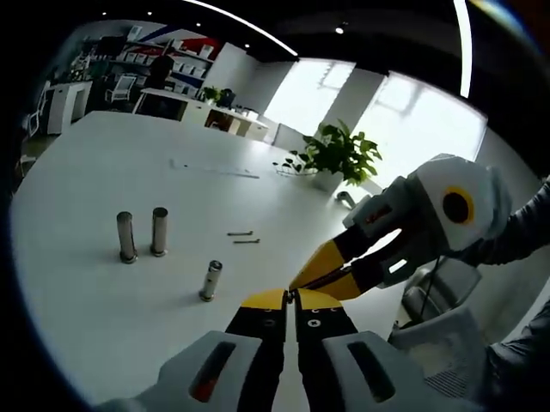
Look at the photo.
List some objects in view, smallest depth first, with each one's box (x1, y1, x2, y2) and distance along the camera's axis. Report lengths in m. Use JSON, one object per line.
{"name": "silver metal pin", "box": [150, 207, 168, 257], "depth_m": 0.170}
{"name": "silver metal pin", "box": [199, 260, 223, 302], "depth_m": 0.176}
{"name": "green potted plant", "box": [281, 119, 382, 193], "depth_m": 0.797}
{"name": "white cabinet", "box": [181, 102, 211, 125], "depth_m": 2.241}
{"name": "green potted plant", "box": [202, 87, 221, 105], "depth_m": 2.536}
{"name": "white cabinet", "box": [245, 123, 268, 142], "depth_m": 3.110}

